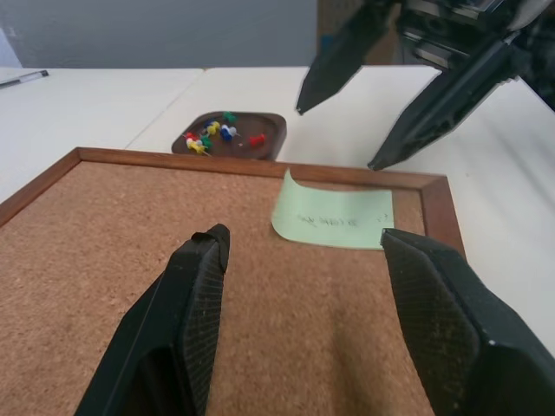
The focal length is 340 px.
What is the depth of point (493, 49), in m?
0.14
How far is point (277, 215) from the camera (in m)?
0.21
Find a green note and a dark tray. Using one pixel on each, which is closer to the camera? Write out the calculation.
Green note: at (348, 220), depth ≈ 20.0 cm
Dark tray: at (249, 125), depth ≈ 31.5 cm
Depths: 20.0 < 31.5
Closer to the camera: green note
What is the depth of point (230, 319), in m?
0.15
